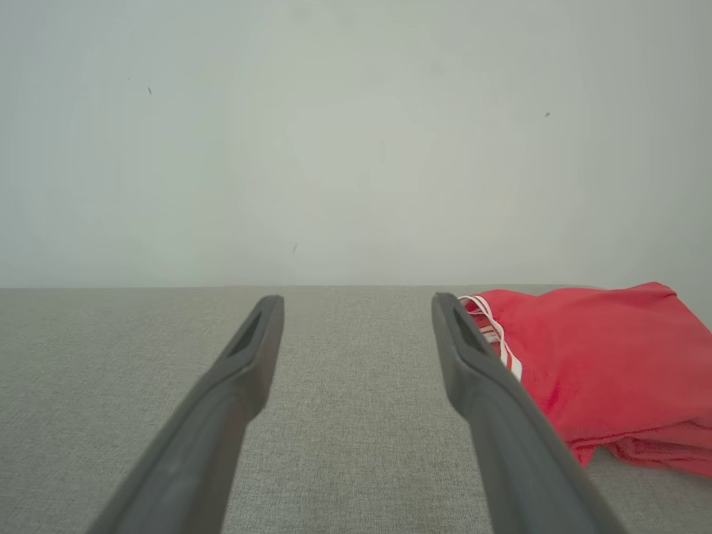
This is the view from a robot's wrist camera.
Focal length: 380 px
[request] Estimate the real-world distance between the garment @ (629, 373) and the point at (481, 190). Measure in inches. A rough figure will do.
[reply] Approximately 15 in.
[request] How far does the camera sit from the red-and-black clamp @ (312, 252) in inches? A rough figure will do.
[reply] I don't see any red-and-black clamp in this image.
